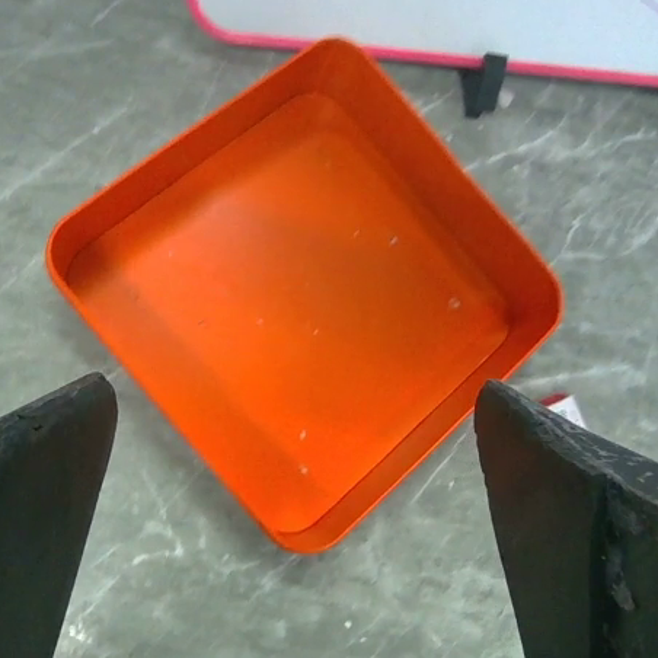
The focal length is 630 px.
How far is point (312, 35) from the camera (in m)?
0.34
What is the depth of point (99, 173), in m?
0.33
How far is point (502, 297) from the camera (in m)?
0.36
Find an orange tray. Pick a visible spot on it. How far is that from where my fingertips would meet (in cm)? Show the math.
Where the fingertips would meet: at (292, 386), depth ≈ 14.9 cm
Orange tray: at (296, 271), depth ≈ 34.2 cm
Forward = object depth − fingertip depth = 34.2 − 14.9 = 19.3 cm
Right of the fingertips ≈ -0.6 cm
Down from the fingertips ≈ -4.0 cm
Total distance = √(forward² + right² + down²) = √(19.3² + (-0.6)² + (-4.0)²) = 19.7 cm
